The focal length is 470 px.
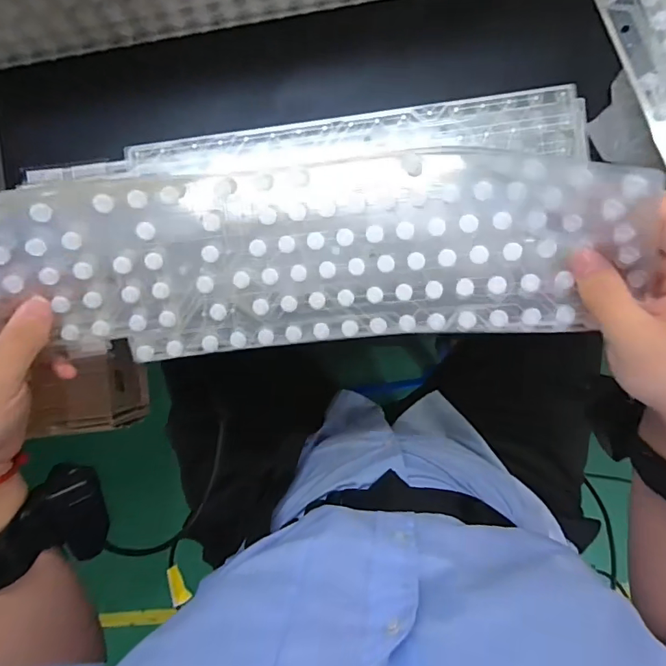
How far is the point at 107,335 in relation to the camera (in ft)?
1.059

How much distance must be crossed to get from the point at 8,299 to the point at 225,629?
232mm

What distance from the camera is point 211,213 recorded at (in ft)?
1.000

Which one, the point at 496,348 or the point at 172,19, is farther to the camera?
the point at 496,348

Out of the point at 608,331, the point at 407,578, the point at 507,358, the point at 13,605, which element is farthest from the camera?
the point at 507,358

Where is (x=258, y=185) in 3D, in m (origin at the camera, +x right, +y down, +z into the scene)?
(-0.046, -0.094, 0.303)

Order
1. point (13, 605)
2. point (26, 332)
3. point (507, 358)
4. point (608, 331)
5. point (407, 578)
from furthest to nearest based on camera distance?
1. point (507, 358)
2. point (13, 605)
3. point (26, 332)
4. point (407, 578)
5. point (608, 331)

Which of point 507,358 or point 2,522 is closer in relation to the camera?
point 2,522

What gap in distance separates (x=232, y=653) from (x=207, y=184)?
0.262m

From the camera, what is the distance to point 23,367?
29.9 centimetres

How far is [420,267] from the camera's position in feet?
0.949

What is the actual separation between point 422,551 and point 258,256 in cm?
21.8

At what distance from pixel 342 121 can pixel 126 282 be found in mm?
187

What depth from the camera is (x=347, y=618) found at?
0.249 metres

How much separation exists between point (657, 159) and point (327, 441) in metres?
0.389

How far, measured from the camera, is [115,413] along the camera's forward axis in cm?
106.2

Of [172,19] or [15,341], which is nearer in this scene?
[15,341]

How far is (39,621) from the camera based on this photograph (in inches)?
13.74

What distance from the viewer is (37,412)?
997 millimetres

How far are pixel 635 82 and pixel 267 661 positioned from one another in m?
0.405

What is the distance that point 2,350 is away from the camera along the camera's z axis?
0.293 m

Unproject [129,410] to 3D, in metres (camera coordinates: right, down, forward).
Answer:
(-0.458, 0.176, 1.107)

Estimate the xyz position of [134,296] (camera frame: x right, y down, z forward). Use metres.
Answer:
(-0.127, -0.024, 0.316)
